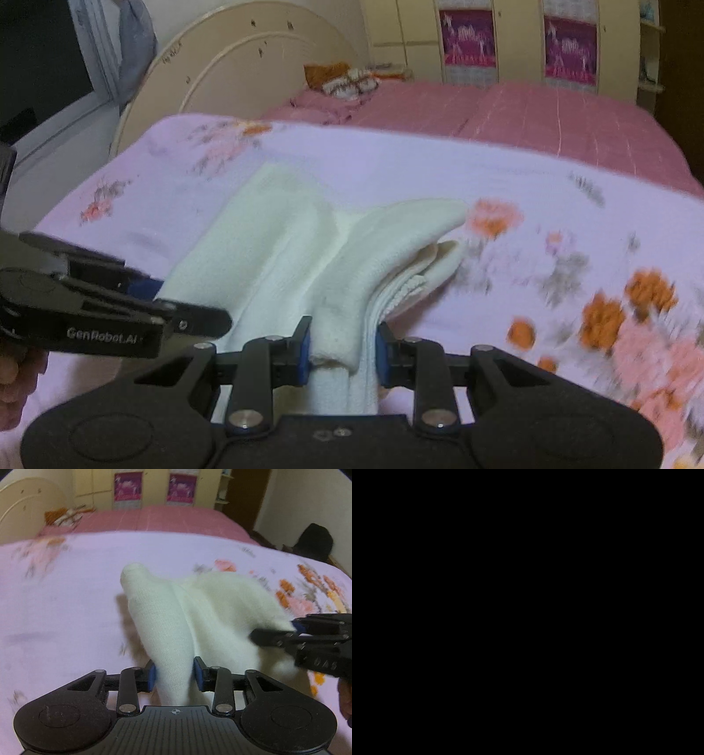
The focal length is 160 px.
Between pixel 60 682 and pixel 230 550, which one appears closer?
pixel 60 682

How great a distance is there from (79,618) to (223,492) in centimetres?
319.4

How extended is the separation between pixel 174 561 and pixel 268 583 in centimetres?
23.7

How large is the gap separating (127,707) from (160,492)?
2498mm

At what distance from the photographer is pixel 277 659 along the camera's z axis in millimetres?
162

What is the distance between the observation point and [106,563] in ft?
0.985

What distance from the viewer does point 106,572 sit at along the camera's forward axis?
0.932 feet

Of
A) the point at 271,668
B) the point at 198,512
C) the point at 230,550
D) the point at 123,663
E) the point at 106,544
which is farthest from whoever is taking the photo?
the point at 198,512

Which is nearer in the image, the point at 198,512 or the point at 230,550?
the point at 230,550

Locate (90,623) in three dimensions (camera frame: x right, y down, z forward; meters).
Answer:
(-0.124, 0.004, 0.219)

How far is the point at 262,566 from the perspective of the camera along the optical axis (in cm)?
40.0

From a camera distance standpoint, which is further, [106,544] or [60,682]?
[106,544]

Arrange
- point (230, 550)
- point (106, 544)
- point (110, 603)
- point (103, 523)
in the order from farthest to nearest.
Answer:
point (103, 523) → point (230, 550) → point (106, 544) → point (110, 603)

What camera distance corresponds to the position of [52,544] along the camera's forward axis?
0.315 meters

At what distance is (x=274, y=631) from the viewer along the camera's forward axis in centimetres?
17.8

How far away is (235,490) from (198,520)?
196.6 centimetres

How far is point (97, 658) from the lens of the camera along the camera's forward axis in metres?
0.192

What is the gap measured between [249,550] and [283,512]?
9.680ft

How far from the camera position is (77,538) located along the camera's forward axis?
0.345 m

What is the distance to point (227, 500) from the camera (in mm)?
2326

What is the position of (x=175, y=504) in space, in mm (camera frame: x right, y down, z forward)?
(-3, -1693, 1949)

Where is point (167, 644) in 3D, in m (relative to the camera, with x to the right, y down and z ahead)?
(-0.007, 0.019, 0.132)

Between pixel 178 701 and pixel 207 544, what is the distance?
406mm
